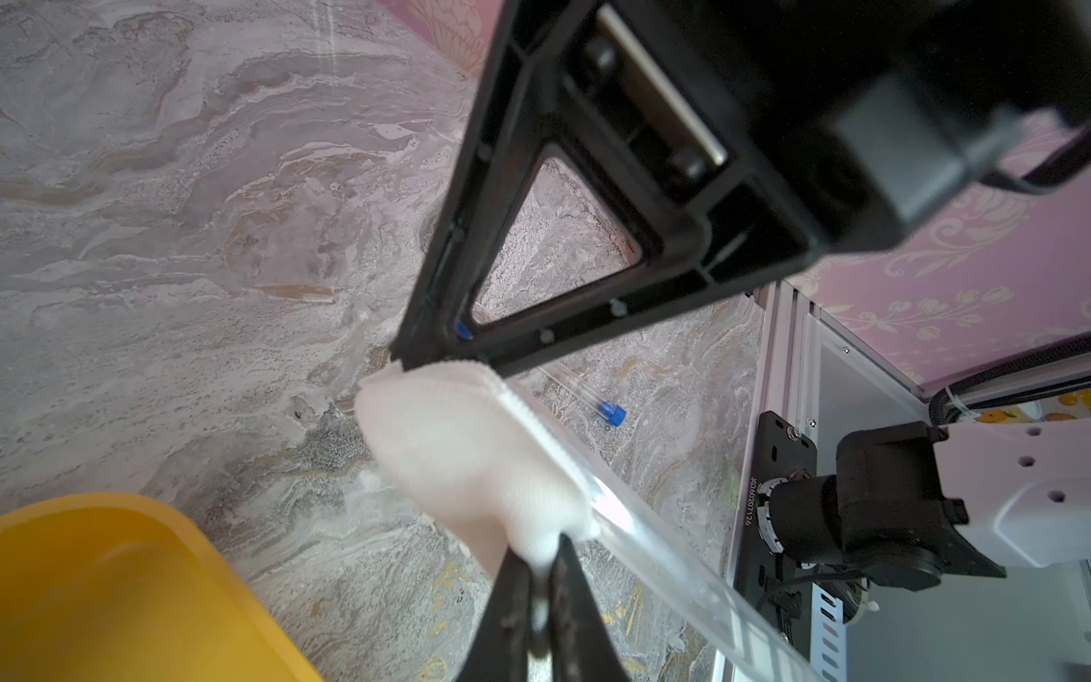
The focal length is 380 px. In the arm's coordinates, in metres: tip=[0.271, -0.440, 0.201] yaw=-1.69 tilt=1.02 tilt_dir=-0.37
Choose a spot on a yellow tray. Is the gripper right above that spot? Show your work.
Yellow tray: pixel (123, 598)
Where the gripper would land: (432, 557)
Offset right in the image ≈ -0.147 m
Offset up in the image ≈ -0.018 m
Image right, in the arm's axes = (cos(yaw), sin(yaw)) = (cos(-1.69), sin(-1.69)) = (-0.119, -0.993)
Image up, in the arm's axes = (-sin(yaw), cos(yaw)) = (0.993, -0.119)
Move = offset right × image right + offset up × image up = -0.147 × (-0.119, -0.993) + (-0.018) × (0.993, -0.119) = (0.000, 0.148) m
Goal = tip + move = (0.271, -0.440) + (0.000, 0.148) = (0.271, -0.292) m
Length of the move = √(0.000² + 0.148²) = 0.148 m
Lined up (within 0.02 m)? 0.148 ≥ 0.02, so no
